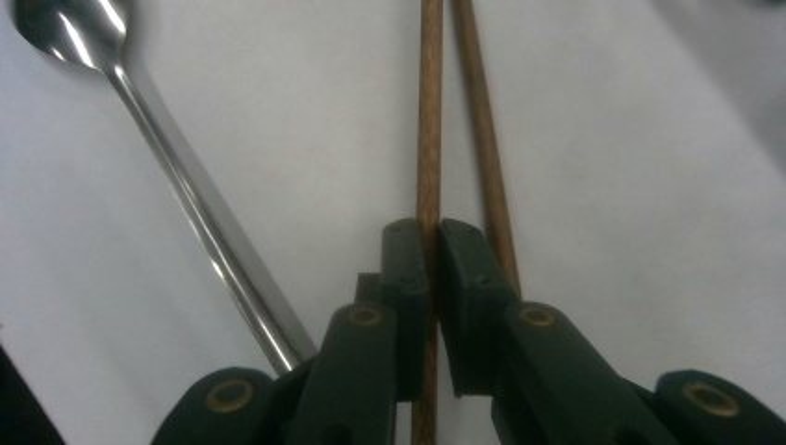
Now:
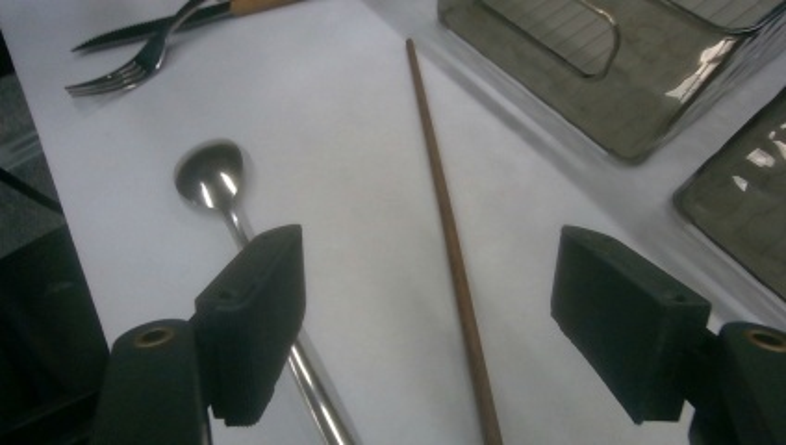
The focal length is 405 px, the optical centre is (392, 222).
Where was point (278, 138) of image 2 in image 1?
out of view
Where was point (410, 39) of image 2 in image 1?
out of view
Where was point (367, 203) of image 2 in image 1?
[346, 59]
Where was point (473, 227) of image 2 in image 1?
[512, 104]
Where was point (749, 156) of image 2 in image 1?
out of view
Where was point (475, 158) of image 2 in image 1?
out of view
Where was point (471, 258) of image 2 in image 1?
[507, 155]
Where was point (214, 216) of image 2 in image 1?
[96, 80]
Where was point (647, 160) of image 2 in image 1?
out of view
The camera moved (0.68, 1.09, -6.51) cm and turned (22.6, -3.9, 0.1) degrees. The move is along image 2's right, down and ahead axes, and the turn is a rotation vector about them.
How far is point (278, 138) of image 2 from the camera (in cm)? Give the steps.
Same point in image 1: out of view, so can't triangulate
Depth ≈ 22.1 cm
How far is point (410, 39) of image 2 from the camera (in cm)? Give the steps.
Same point in image 1: out of view, so can't triangulate
Depth ≈ 24.4 cm
